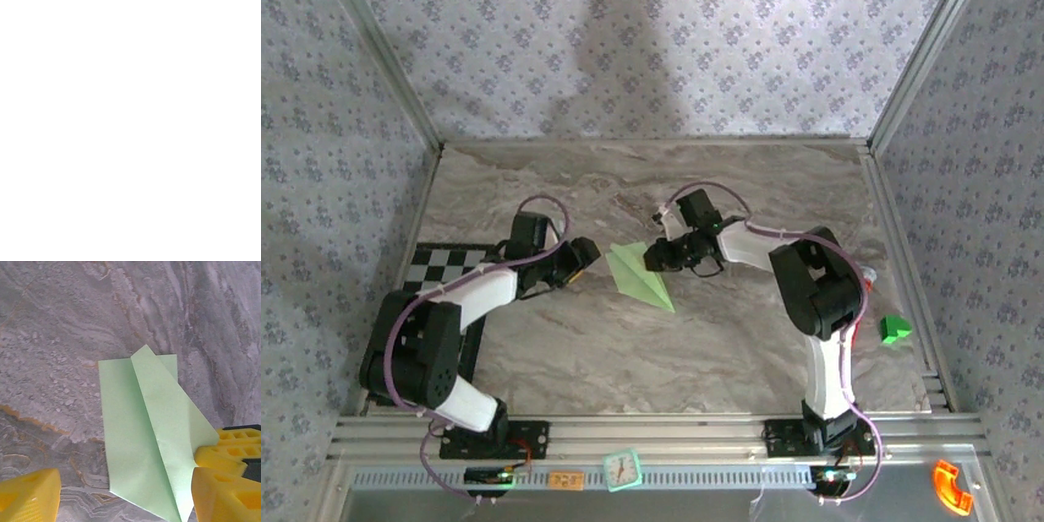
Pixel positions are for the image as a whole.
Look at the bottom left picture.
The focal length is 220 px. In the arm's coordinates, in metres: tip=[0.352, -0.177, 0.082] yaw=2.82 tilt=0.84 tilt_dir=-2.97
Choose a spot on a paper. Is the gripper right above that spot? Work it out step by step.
Paper: pixel (142, 431)
Spot straight below the gripper: (52, 446)
Gap right in the image ≈ 0.085 m
Gap up in the image ≈ -0.004 m
Image right, in the arm's axes = (cos(yaw), sin(yaw)) = (cos(2.82), sin(2.82)) = (-0.949, 0.316)
Image up, in the arm's axes = (-sin(yaw), cos(yaw)) = (-0.316, -0.949)
Move = gap right × image right + gap up × image up = 0.085 × (-0.949, 0.316) + (-0.004) × (-0.316, -0.949) = (-0.079, 0.031) m
Goal = tip + move = (0.352, -0.177) + (-0.079, 0.031) = (0.273, -0.146) m
Length of the move = √((-0.079)² + 0.031²) = 0.085 m
Lined up (within 0.02 m)? 0.085 ≥ 0.02, so no
